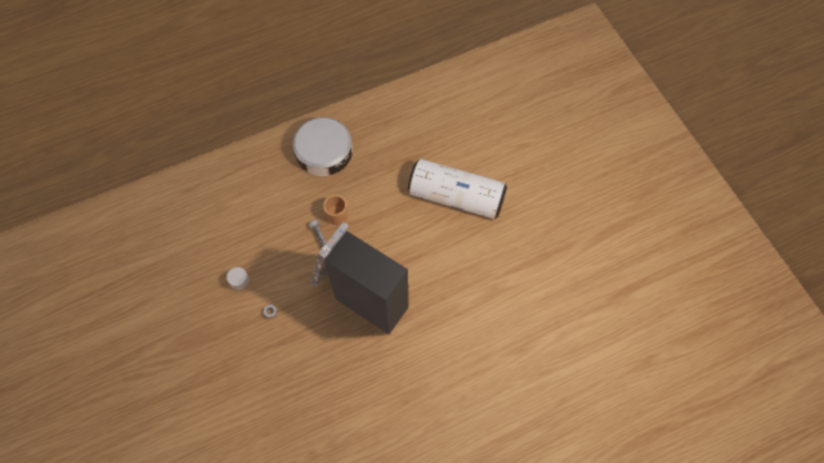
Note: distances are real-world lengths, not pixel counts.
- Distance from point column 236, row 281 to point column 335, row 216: 160 mm
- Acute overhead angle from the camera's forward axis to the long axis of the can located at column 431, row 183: 72°
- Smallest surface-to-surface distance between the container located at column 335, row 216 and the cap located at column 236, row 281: 136 mm
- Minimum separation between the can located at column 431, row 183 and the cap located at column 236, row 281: 252 mm
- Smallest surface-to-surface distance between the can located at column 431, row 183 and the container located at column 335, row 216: 89 mm
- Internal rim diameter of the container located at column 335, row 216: 28 mm
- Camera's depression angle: 66°
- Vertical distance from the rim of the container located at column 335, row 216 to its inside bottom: 27 mm
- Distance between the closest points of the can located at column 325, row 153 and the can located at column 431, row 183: 99 mm
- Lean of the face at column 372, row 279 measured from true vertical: 90°
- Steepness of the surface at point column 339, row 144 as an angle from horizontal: 1°
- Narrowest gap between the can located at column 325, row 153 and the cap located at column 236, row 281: 175 mm
